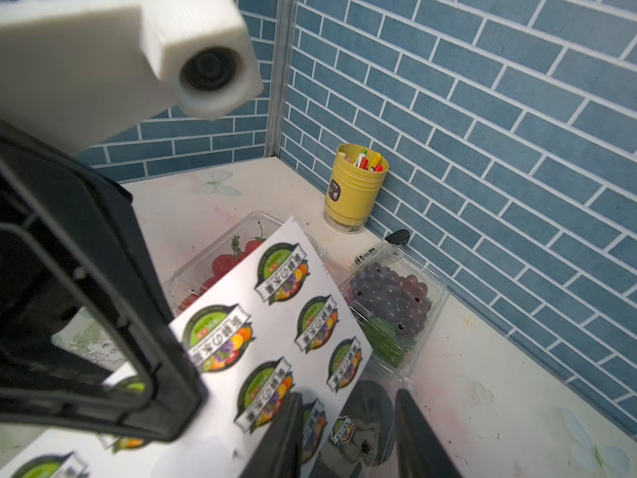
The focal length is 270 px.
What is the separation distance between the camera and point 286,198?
26.76 inches

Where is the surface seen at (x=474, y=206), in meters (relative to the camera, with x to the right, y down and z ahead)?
(0.310, -0.059, 0.509)

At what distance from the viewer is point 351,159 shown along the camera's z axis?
61.6 cm

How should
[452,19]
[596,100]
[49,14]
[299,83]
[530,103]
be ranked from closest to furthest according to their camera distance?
[49,14]
[596,100]
[530,103]
[452,19]
[299,83]

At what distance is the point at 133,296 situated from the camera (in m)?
0.081

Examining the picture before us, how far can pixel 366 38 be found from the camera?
56.2cm

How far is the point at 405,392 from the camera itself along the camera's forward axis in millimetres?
88

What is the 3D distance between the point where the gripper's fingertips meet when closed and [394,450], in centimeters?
25.3

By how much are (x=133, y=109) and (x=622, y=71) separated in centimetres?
54.2

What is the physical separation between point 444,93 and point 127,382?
580mm

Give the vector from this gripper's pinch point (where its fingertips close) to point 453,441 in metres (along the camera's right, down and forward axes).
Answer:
(0.180, 0.209, 0.256)

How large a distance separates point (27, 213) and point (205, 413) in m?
0.068

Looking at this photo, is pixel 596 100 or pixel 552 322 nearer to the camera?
pixel 596 100

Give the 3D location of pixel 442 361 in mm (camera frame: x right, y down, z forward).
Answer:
(213, 196, 436)

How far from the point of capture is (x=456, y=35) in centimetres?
45.0

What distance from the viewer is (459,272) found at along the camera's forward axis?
0.569m

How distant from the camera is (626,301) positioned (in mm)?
375

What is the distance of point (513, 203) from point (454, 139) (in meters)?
0.154

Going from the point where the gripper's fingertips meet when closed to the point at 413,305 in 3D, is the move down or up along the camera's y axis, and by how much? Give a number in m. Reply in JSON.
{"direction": "down", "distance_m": 0.043}

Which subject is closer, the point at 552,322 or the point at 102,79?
the point at 102,79

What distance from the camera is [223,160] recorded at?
76.6 cm

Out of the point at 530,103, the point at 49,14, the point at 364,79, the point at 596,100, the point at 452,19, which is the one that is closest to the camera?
the point at 49,14

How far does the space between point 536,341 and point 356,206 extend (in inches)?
17.24

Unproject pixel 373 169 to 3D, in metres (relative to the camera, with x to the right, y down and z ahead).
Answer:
(0.125, -0.143, 0.591)

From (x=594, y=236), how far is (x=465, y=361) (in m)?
0.278

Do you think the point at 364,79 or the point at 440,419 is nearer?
the point at 440,419

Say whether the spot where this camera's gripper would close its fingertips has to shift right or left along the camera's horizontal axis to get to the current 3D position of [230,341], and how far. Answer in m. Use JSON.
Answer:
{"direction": "left", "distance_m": 0.037}
